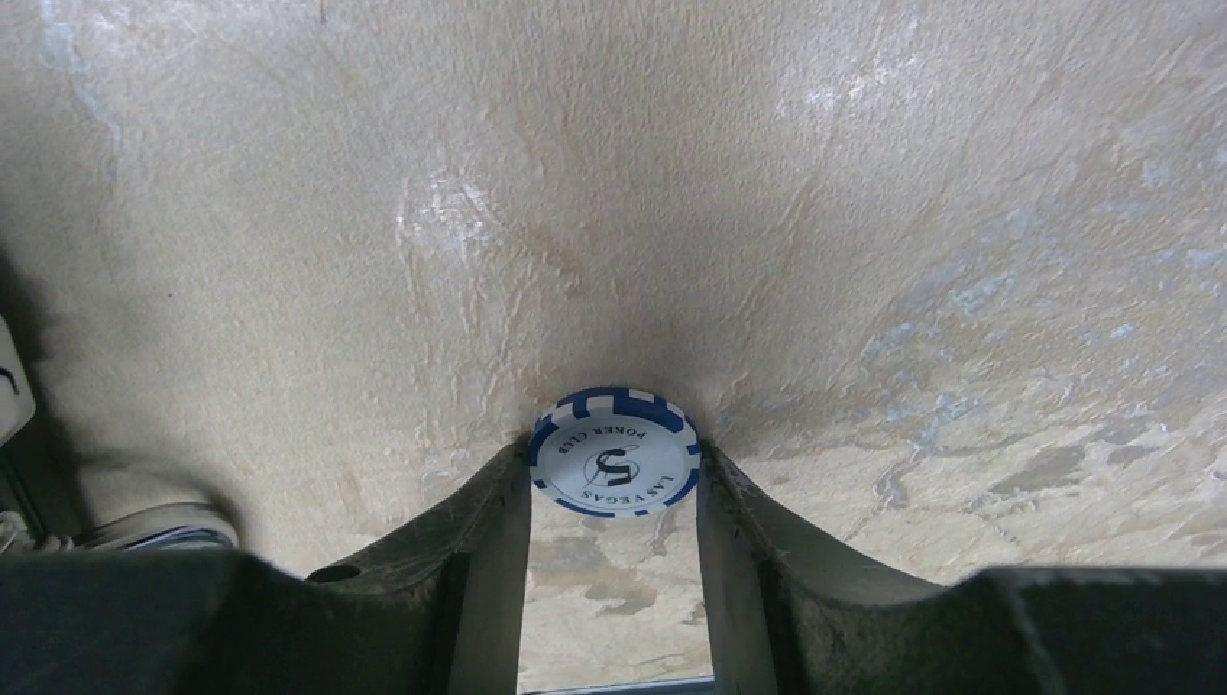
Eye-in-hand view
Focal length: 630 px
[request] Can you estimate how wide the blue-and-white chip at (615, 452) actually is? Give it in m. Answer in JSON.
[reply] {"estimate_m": 0.039}
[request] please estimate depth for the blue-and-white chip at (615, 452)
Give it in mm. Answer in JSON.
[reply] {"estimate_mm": 141}
